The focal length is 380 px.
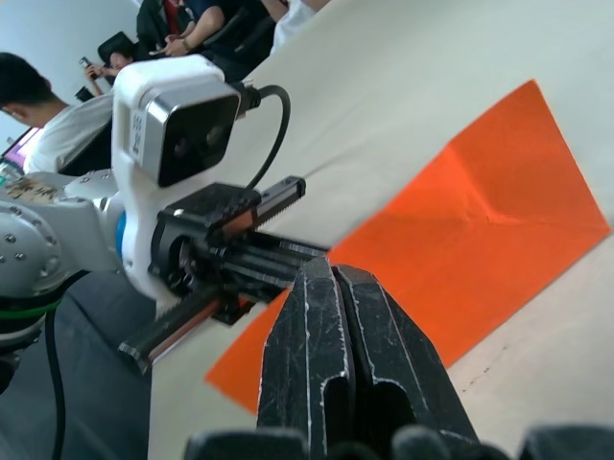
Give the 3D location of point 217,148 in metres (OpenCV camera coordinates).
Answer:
(-0.042, -0.039, 0.175)

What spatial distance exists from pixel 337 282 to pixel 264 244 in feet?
0.312

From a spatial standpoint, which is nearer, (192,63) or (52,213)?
(192,63)

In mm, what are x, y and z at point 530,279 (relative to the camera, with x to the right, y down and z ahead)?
(94, 21, 155)

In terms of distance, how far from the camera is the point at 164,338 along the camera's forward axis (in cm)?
15.1

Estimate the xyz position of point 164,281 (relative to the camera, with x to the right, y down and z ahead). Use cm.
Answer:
(-6.6, 2.4, 17.4)

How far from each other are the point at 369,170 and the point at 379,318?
0.675 ft

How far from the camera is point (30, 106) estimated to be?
3.546 ft

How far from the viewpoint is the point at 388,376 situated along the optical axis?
5.9 centimetres

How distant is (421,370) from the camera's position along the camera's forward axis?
0.062 meters

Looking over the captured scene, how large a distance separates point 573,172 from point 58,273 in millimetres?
274

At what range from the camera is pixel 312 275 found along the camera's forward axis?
8.0 centimetres

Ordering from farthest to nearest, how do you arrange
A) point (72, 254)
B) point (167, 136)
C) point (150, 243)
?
point (72, 254), point (150, 243), point (167, 136)

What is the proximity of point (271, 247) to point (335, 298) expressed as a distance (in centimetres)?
9.7

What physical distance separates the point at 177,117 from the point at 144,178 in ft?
0.121

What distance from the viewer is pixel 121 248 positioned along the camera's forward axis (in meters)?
0.193

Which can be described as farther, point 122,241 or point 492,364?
point 122,241

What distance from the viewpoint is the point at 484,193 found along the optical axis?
0.592 feet

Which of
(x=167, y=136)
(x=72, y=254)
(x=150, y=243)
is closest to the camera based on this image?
(x=167, y=136)

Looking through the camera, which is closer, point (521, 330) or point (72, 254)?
point (521, 330)

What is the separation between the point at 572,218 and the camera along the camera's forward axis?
0.518ft

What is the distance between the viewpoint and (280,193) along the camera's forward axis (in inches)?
7.70
